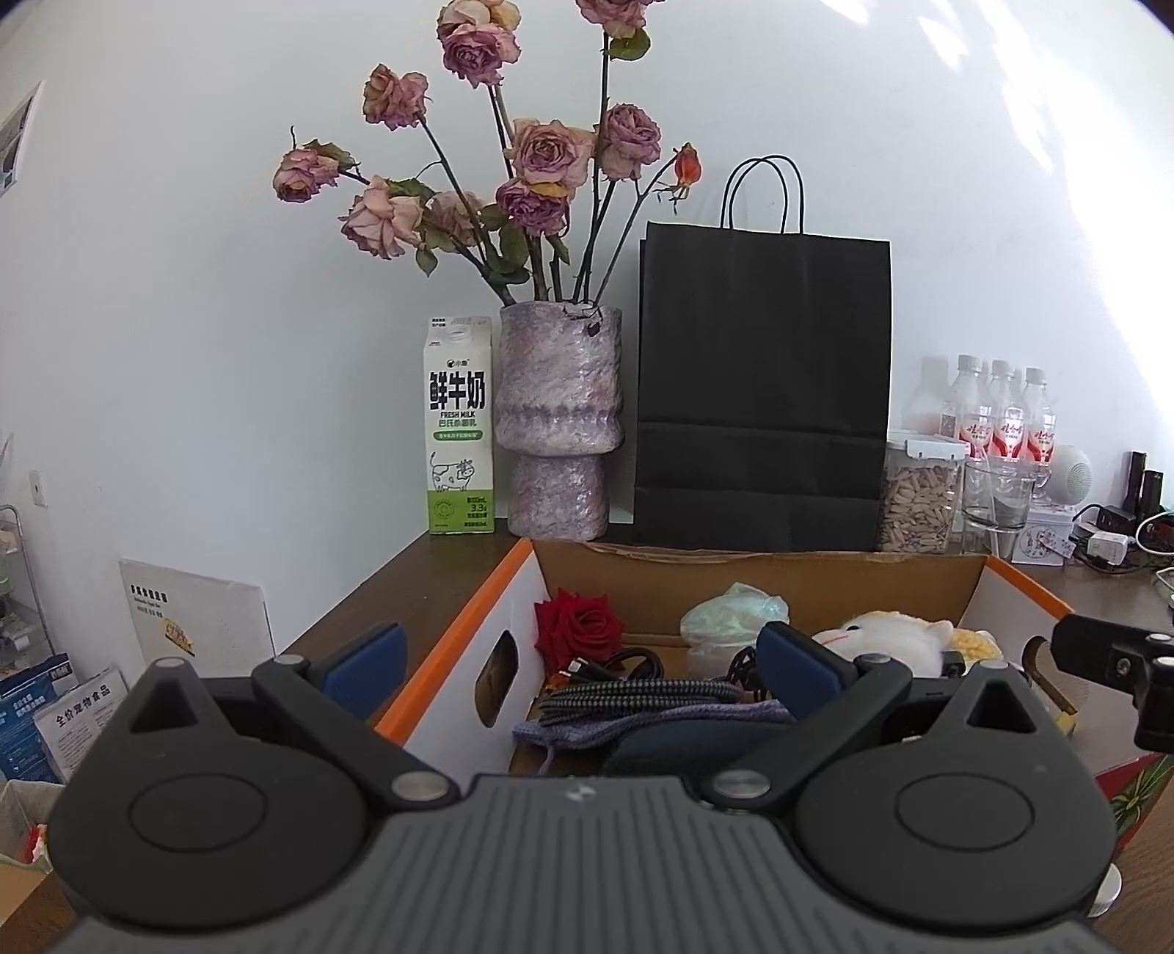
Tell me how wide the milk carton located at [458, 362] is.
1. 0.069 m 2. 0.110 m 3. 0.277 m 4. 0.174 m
1. 0.069 m
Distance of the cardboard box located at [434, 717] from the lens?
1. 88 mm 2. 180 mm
2. 180 mm
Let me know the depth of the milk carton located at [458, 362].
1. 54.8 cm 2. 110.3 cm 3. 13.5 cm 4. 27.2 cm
1. 54.8 cm
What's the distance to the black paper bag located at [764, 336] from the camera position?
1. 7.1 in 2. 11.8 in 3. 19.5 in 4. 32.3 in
3. 19.5 in
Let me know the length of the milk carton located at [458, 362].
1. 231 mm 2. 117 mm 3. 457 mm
1. 231 mm
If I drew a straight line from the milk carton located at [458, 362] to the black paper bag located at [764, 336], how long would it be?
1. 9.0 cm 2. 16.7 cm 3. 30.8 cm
3. 30.8 cm
